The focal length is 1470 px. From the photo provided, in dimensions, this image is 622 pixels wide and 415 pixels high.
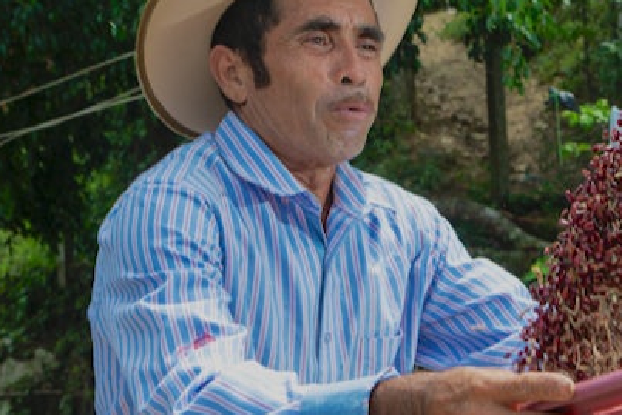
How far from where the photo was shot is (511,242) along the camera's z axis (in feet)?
31.1

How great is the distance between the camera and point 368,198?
219 centimetres

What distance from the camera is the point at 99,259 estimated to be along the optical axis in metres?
1.93

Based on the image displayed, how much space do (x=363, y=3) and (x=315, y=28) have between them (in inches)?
3.7

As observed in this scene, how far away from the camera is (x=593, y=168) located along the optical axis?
1676 mm

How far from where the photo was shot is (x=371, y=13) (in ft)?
7.04

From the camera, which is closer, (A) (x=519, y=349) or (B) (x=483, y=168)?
(A) (x=519, y=349)

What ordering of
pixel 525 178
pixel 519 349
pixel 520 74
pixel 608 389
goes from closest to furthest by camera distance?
1. pixel 608 389
2. pixel 519 349
3. pixel 520 74
4. pixel 525 178

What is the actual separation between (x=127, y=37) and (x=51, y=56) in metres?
0.97

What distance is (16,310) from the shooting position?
11.5 metres

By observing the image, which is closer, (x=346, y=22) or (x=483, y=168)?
(x=346, y=22)

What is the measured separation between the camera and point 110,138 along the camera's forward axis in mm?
9327

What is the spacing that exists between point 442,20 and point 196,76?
43.3 ft

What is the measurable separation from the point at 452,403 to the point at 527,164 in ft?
34.9

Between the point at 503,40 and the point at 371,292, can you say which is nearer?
the point at 371,292

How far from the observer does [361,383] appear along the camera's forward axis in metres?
1.49

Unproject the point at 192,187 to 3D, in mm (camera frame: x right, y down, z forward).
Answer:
(-150, -25, 1900)

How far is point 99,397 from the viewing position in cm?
201

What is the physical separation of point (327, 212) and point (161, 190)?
377mm

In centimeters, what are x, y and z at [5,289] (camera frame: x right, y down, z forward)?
(-240, 65, 1194)

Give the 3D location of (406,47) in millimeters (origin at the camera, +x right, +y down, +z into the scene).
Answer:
(552, -925, 8485)

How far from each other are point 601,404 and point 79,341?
9.10 m

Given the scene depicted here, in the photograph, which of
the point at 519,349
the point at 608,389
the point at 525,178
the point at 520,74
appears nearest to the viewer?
the point at 608,389
